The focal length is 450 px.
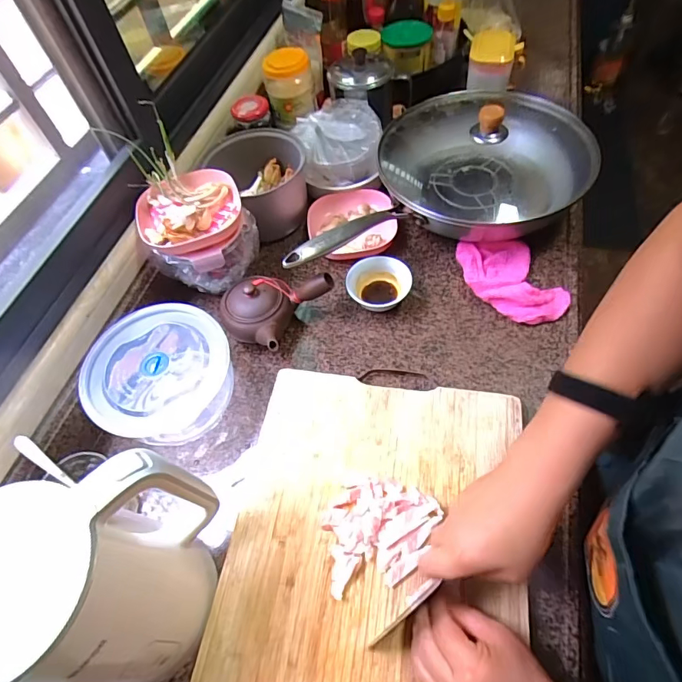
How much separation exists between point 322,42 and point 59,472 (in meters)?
0.878

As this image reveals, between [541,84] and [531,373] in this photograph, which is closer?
[531,373]

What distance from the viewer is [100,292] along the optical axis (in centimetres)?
59.7

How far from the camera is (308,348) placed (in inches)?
25.46

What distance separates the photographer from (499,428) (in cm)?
53.4

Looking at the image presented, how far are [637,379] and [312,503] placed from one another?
0.344 m

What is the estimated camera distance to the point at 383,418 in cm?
55.5

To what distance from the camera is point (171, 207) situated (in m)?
0.632

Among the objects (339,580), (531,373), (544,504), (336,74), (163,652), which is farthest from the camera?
(336,74)

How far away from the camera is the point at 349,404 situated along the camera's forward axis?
0.567 meters

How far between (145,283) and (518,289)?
1.734ft

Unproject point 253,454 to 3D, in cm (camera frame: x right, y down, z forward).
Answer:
(-10.8, 14.1, 55.9)

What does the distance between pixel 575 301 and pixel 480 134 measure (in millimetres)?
284

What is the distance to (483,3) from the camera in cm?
103.4

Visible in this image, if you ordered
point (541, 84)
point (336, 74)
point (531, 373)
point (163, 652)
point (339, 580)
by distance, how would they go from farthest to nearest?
point (541, 84) → point (336, 74) → point (531, 373) → point (339, 580) → point (163, 652)

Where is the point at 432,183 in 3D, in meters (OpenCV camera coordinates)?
(0.160, -0.274, 0.785)

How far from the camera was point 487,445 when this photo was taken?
0.526m

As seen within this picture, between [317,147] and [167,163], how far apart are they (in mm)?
245

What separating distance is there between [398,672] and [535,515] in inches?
8.25

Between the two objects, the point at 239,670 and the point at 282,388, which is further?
the point at 282,388

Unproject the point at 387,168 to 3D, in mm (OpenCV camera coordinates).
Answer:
(88, -325, 848)

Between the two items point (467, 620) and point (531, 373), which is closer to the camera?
point (467, 620)

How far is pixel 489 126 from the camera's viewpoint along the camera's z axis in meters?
0.664
